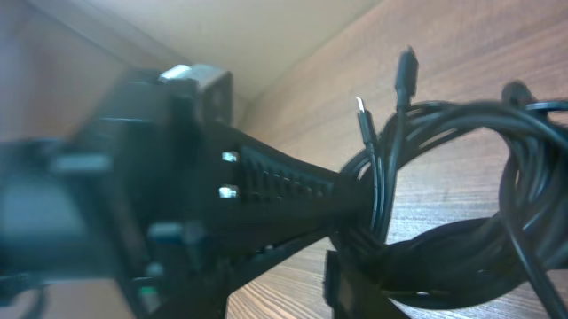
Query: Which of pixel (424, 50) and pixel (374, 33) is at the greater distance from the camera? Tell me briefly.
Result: Pixel (374, 33), it's more distant.
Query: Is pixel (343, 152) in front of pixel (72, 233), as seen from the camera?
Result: No.
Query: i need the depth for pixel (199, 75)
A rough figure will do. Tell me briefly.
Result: Looks like 18 centimetres.
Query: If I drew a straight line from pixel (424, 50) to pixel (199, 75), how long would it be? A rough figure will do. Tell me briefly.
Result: Best guess: 30 centimetres.
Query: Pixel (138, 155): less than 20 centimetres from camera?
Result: Yes.
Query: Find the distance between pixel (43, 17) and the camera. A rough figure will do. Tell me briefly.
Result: It's roughly 74 centimetres from the lens.
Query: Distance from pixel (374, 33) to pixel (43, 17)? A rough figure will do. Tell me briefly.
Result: My estimate is 83 centimetres.
